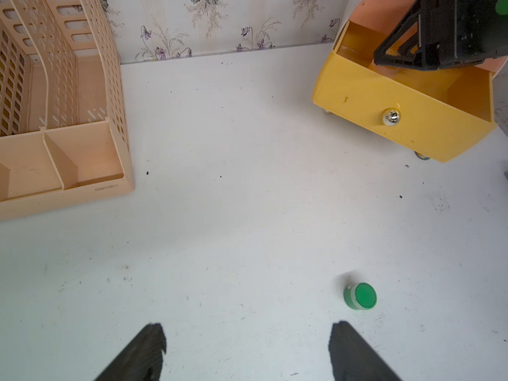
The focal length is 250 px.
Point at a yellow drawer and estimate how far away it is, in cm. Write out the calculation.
Location: (436, 116)
Opposite edges: (324, 65), (494, 127)
Size in the image = sqrt((494 - 324)^2 + (127 - 65)^2) = 181 px
Real size: about 22.1 cm
Distance from the camera = focal length * real size / size in the image = 250 * 22.1 / 181 = 30.5 cm
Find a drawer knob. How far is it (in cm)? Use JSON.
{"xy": [391, 114], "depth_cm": 33.8}
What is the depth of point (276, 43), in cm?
61.2
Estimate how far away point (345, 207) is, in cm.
43.6
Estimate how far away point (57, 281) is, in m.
0.342
